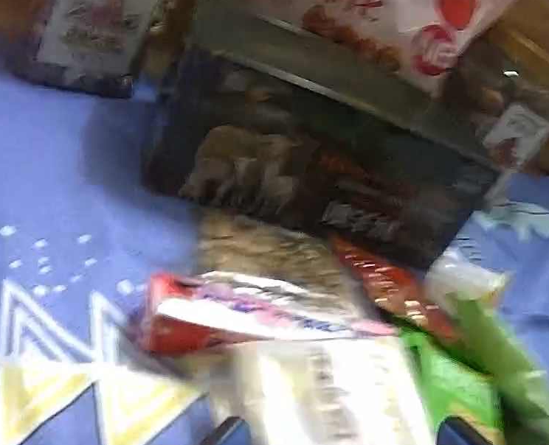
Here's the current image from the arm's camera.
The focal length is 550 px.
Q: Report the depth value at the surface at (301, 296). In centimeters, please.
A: About 23.8 centimeters.
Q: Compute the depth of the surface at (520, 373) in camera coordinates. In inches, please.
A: It's about 9.5 inches away.
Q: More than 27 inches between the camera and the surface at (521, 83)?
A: nope
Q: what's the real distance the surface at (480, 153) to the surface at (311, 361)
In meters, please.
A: The distance is about 0.204 meters.
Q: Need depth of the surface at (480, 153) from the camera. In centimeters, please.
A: Close to 32.4 centimeters.
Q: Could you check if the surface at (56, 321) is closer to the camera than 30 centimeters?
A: yep
